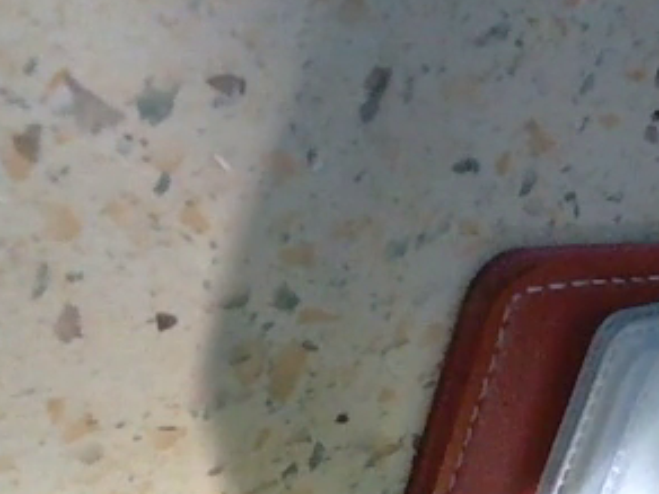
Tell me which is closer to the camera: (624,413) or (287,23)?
(287,23)

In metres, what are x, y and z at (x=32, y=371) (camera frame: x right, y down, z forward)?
(-0.020, 0.009, 0.063)

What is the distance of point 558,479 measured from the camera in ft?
0.311

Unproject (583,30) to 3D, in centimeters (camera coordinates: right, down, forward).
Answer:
(2.2, -1.9, 7.5)

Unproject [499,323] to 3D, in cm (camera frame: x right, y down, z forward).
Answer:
(1.6, 0.7, 8.2)

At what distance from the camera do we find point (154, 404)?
0.069m

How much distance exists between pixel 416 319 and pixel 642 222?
30 millimetres

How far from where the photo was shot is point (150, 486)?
7.3 centimetres

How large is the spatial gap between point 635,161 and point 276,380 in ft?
0.139

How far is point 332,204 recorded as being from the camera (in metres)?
0.070

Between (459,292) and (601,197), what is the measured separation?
18 millimetres

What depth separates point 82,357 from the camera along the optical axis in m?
0.064

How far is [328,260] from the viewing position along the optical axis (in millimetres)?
72

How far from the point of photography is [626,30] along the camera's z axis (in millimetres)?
78

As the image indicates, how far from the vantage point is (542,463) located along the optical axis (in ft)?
0.314

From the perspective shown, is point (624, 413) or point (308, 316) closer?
point (308, 316)

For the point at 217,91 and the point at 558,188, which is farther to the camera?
the point at 558,188

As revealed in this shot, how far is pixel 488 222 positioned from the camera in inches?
3.15

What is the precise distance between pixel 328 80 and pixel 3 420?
33 millimetres
